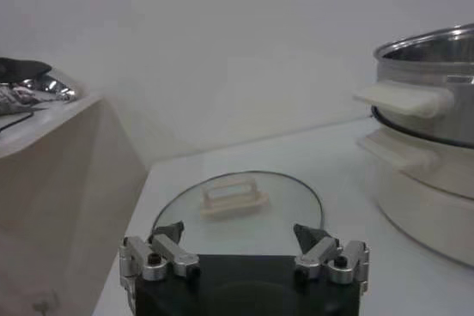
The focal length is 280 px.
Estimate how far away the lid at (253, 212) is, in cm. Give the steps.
True size ~ 27.9 cm
Edge pixels: (162, 211), (321, 214)
Size in the image = sqrt((321 - 162)**2 + (214 - 211)**2) = 159 px
Distance = focal length * true size / size in the image = 280 * 27.9 / 159 = 49.1 cm
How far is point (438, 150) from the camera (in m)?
0.274
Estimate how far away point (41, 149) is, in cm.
70.5
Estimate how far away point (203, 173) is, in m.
0.634
